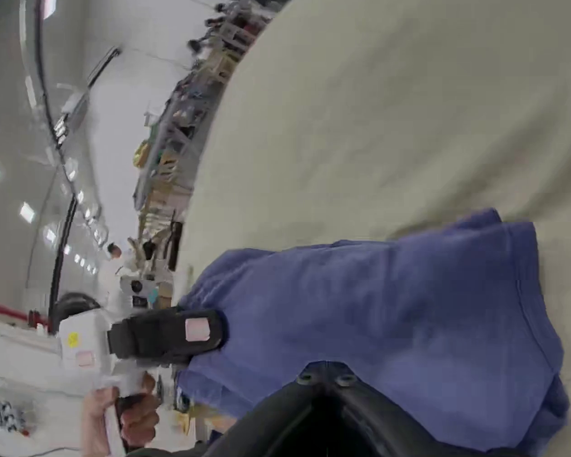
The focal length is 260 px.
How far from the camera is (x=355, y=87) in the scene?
11.74 inches

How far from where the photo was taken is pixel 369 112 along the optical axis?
26.1 centimetres

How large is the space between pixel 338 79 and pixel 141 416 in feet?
1.674

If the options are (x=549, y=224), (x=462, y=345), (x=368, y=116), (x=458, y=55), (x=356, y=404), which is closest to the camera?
(x=356, y=404)

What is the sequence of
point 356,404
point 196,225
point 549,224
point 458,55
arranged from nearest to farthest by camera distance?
point 356,404
point 549,224
point 458,55
point 196,225

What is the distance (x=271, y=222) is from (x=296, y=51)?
450 millimetres

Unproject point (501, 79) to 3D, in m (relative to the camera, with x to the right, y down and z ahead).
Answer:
(0.163, -0.126, 0.133)

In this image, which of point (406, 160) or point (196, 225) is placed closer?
point (406, 160)

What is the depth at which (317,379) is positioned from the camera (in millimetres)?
82

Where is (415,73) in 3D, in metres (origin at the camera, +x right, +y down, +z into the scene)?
(0.127, -0.166, 0.216)

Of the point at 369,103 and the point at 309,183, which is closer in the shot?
the point at 369,103

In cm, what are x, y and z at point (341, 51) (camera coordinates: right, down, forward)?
(8.0, -29.3, 35.6)

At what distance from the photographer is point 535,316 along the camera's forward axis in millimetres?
90

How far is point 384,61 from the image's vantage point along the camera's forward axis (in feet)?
0.857

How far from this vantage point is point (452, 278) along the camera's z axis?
0.129 metres

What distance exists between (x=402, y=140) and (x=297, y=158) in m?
0.183

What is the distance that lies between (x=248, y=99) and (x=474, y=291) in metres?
0.812

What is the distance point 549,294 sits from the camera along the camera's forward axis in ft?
0.282

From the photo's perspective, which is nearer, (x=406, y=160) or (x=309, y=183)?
(x=406, y=160)

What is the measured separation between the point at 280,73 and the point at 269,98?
8.3 cm

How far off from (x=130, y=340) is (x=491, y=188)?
327mm

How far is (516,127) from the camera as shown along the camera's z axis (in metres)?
0.121

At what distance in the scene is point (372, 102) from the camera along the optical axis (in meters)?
0.262
